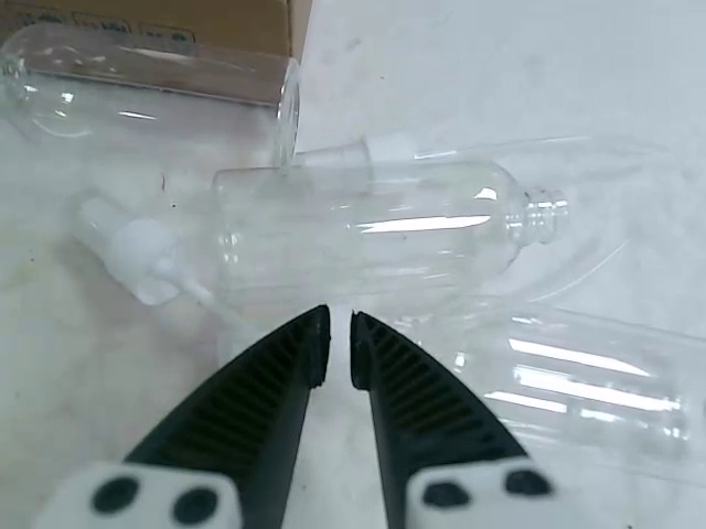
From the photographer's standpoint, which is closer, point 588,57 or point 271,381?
point 271,381

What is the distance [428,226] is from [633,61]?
14.8 centimetres

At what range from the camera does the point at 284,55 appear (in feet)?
0.619

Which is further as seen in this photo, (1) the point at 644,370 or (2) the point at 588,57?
(2) the point at 588,57

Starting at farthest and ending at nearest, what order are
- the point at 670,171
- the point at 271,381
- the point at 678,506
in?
the point at 670,171, the point at 678,506, the point at 271,381

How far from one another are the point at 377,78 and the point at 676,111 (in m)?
0.140

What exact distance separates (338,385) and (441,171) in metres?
0.095

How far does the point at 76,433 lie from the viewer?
147 millimetres

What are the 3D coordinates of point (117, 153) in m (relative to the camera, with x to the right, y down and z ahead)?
(-0.092, -0.042, 0.187)

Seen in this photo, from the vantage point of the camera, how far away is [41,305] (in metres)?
0.159

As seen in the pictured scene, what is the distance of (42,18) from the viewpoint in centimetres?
17.7

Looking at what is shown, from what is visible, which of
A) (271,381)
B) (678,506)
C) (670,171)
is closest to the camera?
(271,381)

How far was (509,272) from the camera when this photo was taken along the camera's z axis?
187 mm

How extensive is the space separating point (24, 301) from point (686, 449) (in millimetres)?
224

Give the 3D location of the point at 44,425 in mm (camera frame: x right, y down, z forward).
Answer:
(-94, 47, 146)

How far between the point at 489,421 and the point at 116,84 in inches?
7.51

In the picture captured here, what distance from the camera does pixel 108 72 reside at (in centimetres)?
19.6

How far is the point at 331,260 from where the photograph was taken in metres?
0.180

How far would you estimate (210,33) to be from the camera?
180 millimetres

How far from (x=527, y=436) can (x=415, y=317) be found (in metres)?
0.053

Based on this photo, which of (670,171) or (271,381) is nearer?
(271,381)

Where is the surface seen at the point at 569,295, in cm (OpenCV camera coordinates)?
(7.7, 1.2, 18.6)

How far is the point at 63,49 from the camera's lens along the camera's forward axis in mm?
188
